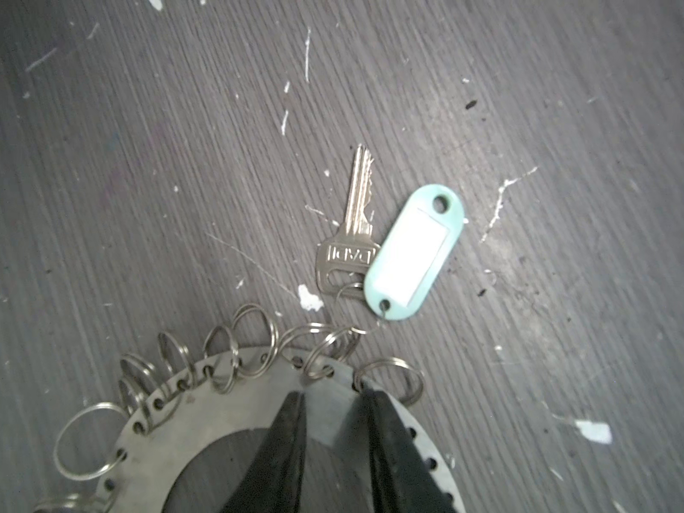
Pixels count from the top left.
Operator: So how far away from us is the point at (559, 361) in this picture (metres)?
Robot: around 0.101 metres
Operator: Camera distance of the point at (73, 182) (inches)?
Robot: around 4.6 inches
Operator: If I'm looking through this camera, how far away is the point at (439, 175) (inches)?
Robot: around 4.2 inches
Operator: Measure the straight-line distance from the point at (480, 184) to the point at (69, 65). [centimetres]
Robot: around 17.8 centimetres
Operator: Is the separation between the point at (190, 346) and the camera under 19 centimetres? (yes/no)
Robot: yes
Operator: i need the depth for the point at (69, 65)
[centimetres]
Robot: around 11.9 centimetres
